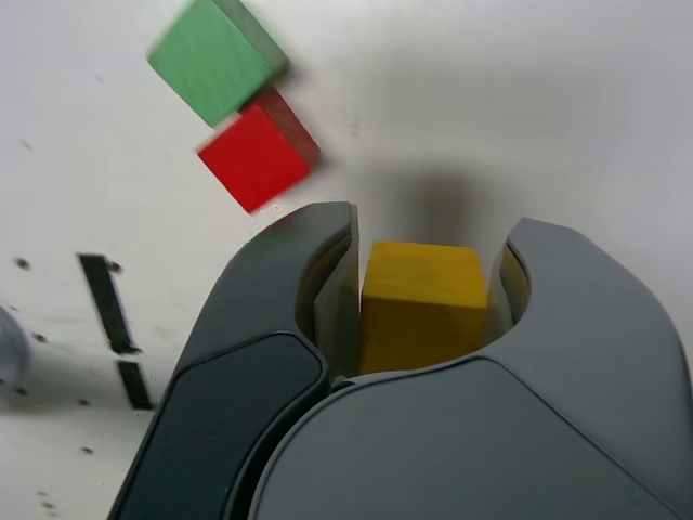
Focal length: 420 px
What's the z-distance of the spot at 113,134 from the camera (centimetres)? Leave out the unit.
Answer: 23.4
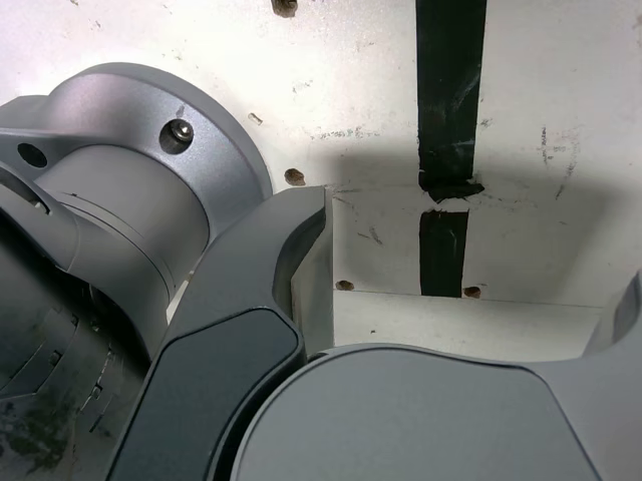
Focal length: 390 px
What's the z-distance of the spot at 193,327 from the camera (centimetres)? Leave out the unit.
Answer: 7.3
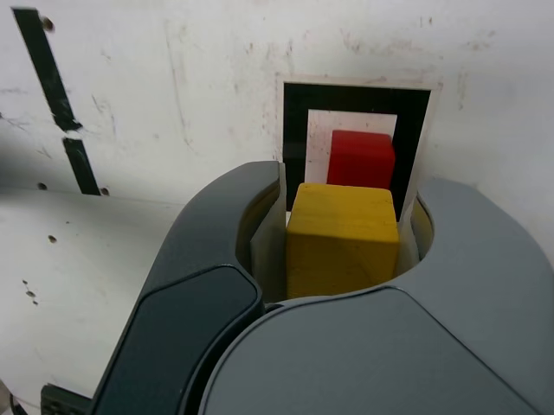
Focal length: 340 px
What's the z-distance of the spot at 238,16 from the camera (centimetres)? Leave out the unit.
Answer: 21.1
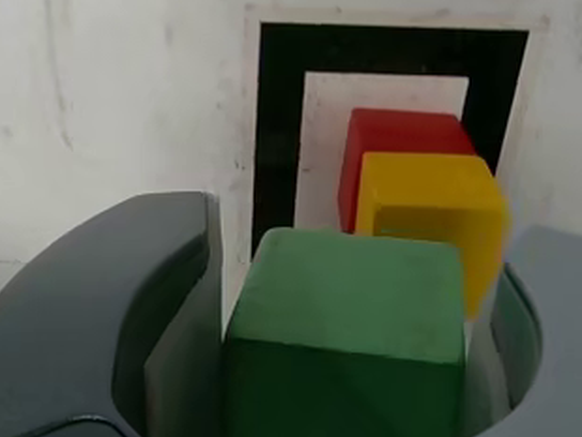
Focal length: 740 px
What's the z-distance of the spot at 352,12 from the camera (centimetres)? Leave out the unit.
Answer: 27.7
